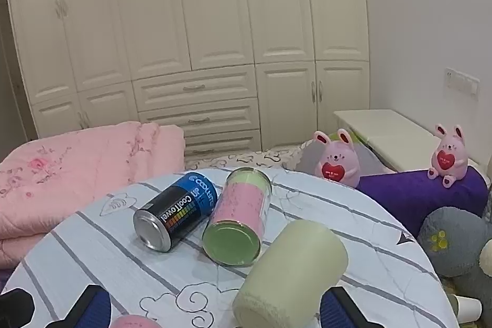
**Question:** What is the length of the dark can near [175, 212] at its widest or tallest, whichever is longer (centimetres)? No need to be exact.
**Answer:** It's about 12 centimetres long.

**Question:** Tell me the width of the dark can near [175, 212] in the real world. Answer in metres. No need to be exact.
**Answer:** About 0.06 metres.

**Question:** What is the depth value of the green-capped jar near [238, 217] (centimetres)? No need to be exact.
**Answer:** It's about 35 centimetres away.

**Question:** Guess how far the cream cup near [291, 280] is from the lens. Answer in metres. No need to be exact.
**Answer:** I'd say 0.26 metres.

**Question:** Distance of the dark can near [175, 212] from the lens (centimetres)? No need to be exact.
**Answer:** I'd say 40 centimetres.

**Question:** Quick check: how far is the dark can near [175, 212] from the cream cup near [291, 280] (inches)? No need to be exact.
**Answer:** Around 7 inches.

